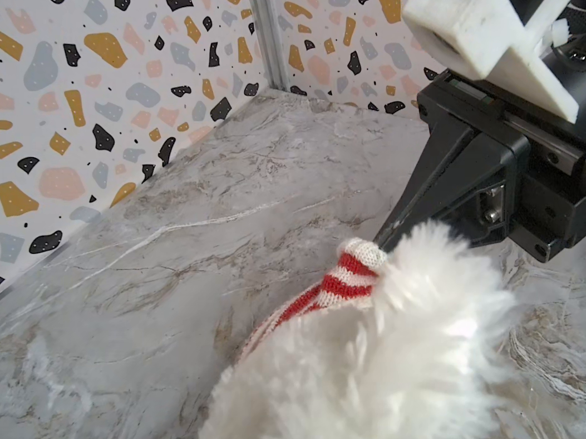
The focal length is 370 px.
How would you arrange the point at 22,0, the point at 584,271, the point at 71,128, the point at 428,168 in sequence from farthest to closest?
the point at 71,128
the point at 22,0
the point at 584,271
the point at 428,168

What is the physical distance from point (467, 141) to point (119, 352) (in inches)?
17.16

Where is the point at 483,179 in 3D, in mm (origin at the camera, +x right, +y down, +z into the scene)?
(91, -18, 171)

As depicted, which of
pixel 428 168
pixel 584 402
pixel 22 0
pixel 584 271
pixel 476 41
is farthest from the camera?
pixel 22 0

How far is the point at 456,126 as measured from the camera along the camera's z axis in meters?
0.19

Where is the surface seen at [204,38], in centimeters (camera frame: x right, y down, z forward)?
(-16.2, -31.5, 76.0)

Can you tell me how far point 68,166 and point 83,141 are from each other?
0.137 ft

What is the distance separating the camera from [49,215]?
2.052 feet

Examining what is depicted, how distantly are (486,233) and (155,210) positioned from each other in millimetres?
541

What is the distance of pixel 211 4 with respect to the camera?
0.76 metres

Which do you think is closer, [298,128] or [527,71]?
[527,71]

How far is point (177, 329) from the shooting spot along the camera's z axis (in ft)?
1.52

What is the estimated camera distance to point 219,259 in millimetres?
529

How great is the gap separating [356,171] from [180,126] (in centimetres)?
36.3

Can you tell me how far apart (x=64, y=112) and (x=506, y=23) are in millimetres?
636

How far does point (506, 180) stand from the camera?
17.4 centimetres

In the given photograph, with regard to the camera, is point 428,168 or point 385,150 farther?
point 385,150

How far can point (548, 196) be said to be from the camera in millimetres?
173

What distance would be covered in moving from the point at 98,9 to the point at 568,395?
29.89 inches

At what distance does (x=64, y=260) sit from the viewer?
1.929 ft

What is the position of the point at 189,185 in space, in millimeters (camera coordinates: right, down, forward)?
(-171, -51, 666)

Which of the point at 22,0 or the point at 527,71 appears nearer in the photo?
the point at 527,71

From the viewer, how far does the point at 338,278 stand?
0.19 m
